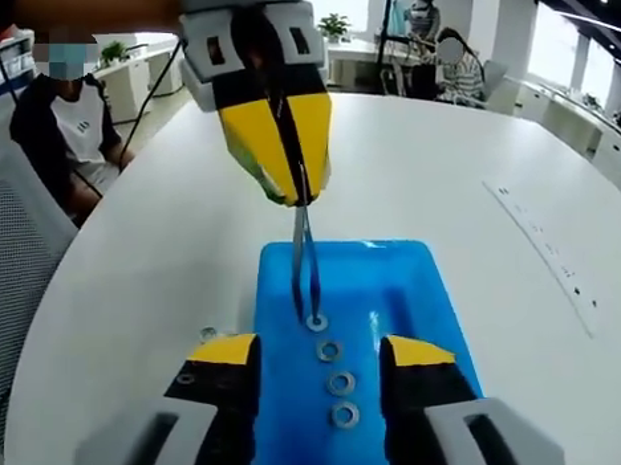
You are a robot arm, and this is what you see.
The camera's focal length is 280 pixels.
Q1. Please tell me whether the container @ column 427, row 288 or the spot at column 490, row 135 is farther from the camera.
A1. The spot at column 490, row 135

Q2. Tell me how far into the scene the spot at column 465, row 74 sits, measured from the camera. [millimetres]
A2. 1596 millimetres

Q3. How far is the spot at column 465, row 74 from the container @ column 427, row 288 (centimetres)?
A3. 212.4 centimetres

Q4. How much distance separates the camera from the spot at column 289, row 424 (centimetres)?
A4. 14.7 centimetres

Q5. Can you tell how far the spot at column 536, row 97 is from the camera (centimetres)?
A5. 198.2 centimetres

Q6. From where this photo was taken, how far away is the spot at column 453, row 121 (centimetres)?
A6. 59.3 centimetres

